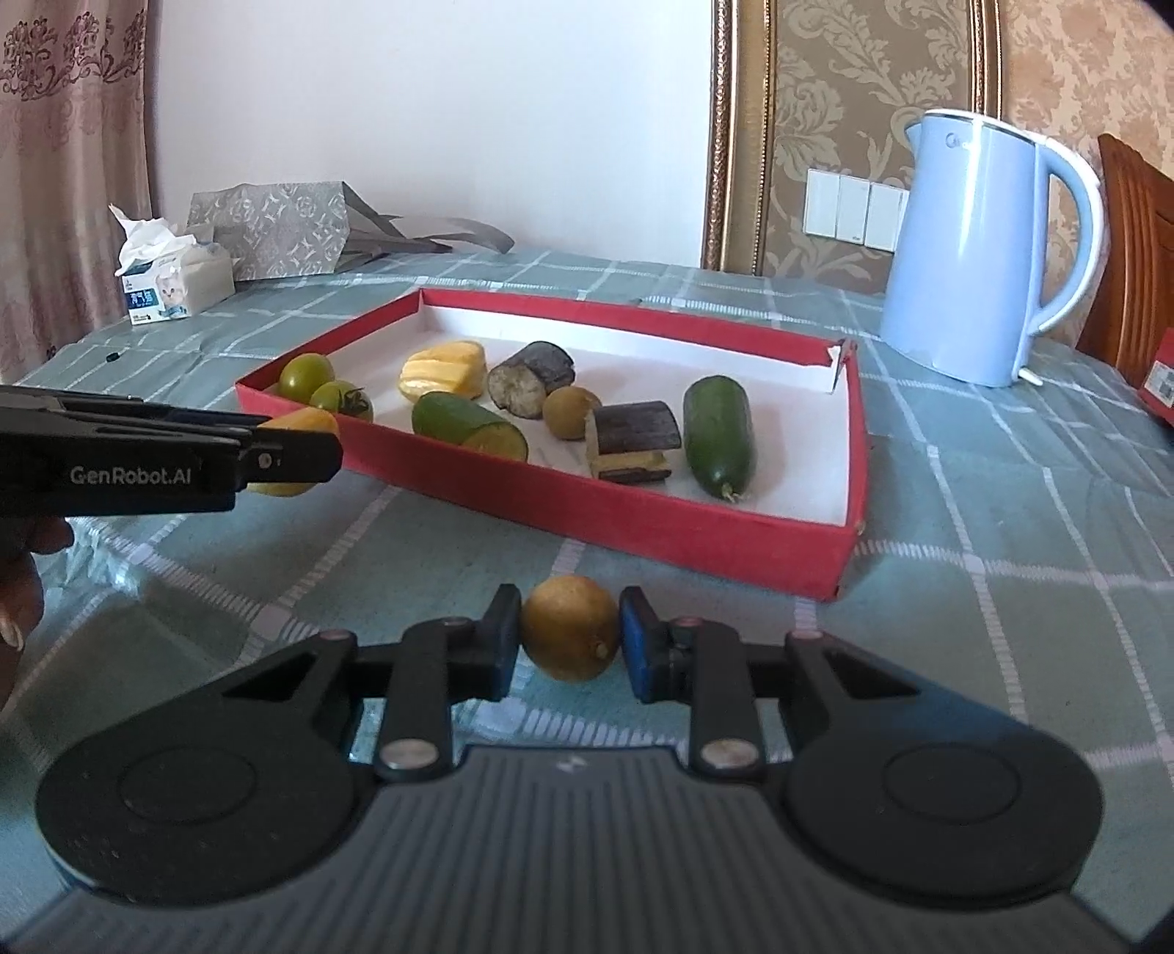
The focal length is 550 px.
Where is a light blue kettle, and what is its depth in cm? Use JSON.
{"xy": [963, 310], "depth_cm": 35.4}
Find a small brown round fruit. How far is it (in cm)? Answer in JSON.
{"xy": [569, 614], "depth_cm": 12.6}
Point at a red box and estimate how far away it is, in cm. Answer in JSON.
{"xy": [789, 538], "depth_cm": 17.1}
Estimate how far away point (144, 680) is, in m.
0.14
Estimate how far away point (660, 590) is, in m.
0.19
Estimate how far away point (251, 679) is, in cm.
6.8
